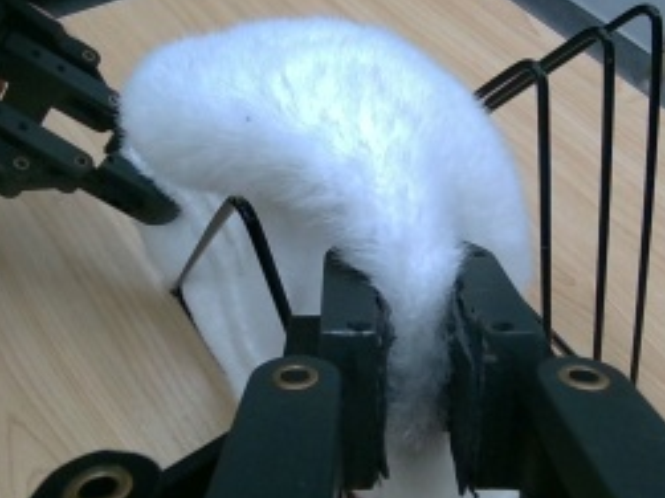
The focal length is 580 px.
> Could you estimate how far the spot at <54, 94> is from the camera in mm? Format: JSON
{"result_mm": 249}
> What's the depth to the spot at <46, 406> in mm? Format: JSON
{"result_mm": 278}
> Determine whether the spot at <555, 287> is located at a distance greater than 200 mm from the camera. Format: JSON
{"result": true}
> How distant is the spot at <560, 144> from the spot at <46, 406> in mm? Format: JSON
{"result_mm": 353}
